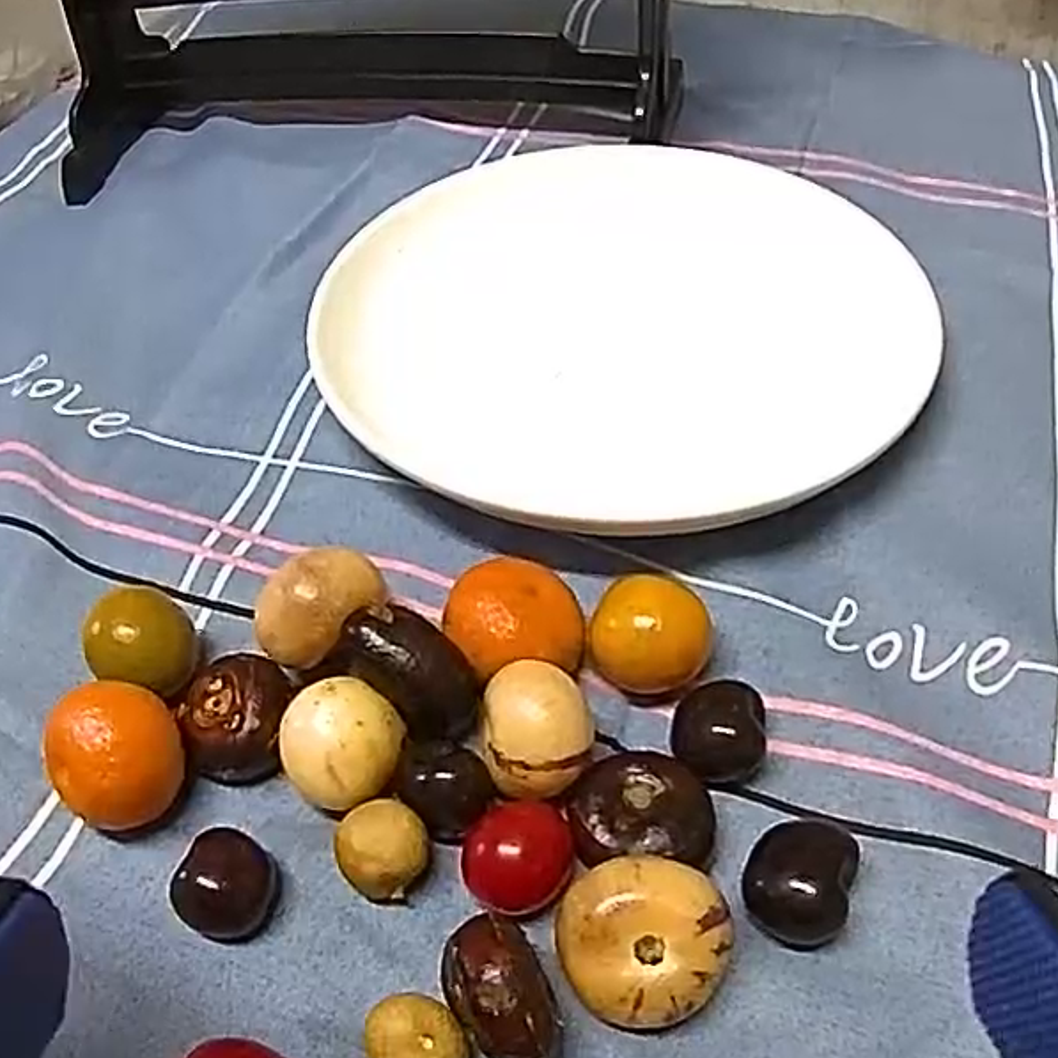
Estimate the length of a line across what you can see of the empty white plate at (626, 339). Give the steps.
True size ≈ 25.5 cm
Edges: (307, 340), (945, 340)
Apparent size = 945 - 307 = 638 px
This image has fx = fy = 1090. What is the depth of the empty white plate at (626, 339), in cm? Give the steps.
Depth = focal length * true size / apparent size = 1090 * 25.5 / 638 = 43.6 cm
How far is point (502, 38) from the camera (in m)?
0.549
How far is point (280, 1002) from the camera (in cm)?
28.6
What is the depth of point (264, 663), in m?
0.340
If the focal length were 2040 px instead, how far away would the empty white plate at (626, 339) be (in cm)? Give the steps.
Depth = focal length * true size / apparent size = 2040 * 25.5 / 638 = 81.5 cm
